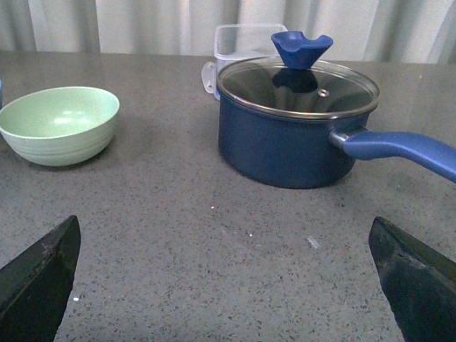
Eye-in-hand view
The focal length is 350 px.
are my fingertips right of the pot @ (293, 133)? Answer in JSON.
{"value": false}

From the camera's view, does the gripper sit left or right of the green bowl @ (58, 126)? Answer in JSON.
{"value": "right"}

